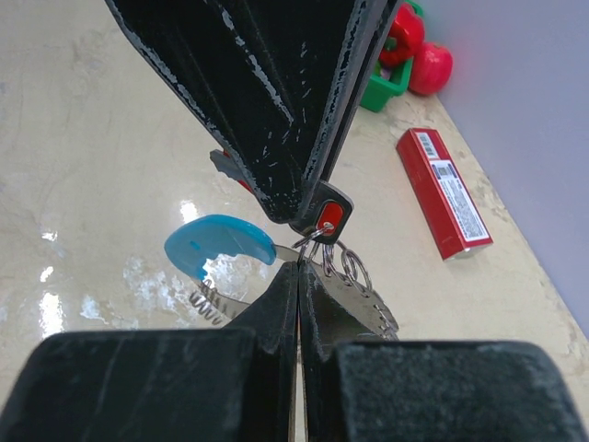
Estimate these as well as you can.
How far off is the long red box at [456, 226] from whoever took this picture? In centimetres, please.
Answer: Approximately 45 cm.
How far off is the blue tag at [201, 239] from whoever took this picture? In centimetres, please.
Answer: Approximately 18 cm.
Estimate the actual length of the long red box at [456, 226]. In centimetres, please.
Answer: Approximately 19 cm.
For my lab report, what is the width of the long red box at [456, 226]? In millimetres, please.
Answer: Approximately 62 mm.
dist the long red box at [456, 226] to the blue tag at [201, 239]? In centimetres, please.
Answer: Approximately 36 cm.
